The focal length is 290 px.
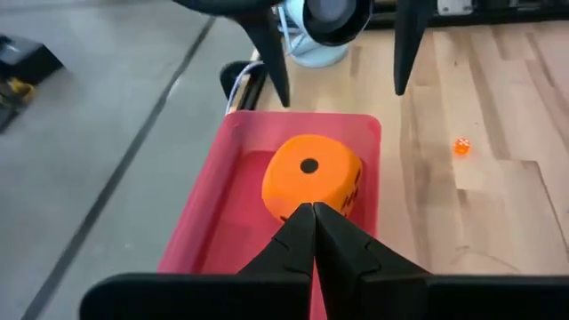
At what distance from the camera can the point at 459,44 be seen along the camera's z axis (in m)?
0.455

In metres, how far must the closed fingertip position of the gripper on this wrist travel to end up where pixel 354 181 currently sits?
0.164

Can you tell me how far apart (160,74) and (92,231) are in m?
1.230

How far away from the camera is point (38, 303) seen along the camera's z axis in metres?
1.248

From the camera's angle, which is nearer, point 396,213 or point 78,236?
point 396,213

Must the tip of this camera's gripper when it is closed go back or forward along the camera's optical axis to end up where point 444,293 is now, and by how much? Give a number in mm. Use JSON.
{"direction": "back", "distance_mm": 74}

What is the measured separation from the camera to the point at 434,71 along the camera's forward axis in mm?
430

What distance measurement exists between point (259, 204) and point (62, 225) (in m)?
1.625

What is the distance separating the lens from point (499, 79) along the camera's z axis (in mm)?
400

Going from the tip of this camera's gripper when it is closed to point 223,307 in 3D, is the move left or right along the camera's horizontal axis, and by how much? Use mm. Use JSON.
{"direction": "left", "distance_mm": 18}

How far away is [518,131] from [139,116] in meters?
2.021

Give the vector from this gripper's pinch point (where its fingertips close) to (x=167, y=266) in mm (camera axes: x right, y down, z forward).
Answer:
(-124, 80, 164)

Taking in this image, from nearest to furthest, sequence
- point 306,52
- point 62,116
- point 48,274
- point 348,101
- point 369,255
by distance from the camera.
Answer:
point 369,255 → point 348,101 → point 306,52 → point 48,274 → point 62,116

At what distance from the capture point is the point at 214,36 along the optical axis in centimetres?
231.0

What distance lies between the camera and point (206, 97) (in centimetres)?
188.7

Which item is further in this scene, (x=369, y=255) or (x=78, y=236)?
(x=78, y=236)

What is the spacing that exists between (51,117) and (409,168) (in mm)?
2557

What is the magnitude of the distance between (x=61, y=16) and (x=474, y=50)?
4.068 metres

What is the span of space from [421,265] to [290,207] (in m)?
0.144

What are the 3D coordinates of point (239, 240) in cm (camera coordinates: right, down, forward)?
(-5.4, 8.8, 32.7)

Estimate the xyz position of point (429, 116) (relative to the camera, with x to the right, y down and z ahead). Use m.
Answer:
(0.191, -0.061, 0.383)

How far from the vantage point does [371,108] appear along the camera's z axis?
1.347 feet

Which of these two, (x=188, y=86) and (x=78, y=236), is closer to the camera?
(x=78, y=236)

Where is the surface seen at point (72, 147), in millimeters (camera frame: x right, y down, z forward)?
(-1385, -100, 1842)

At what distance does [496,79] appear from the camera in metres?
0.401

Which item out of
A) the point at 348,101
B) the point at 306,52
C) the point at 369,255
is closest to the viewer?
the point at 369,255

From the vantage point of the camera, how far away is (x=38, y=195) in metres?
1.645
